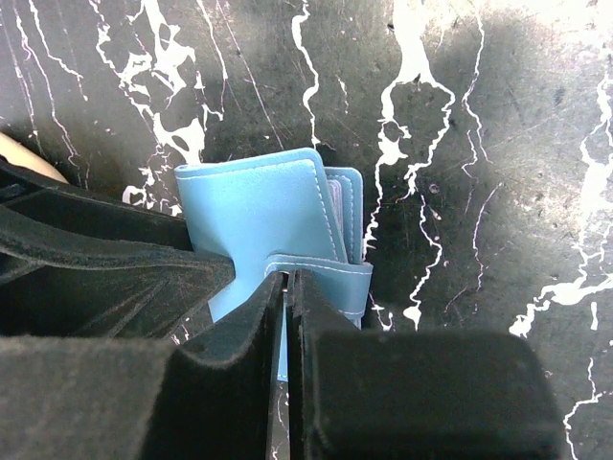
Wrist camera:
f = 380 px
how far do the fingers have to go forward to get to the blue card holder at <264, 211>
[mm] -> The blue card holder at <264, 211>: 18 mm.
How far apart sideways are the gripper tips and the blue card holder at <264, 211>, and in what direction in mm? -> Looks like 8 mm left.
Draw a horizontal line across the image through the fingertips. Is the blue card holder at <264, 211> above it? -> Yes.
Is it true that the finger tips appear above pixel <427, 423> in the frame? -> Yes.
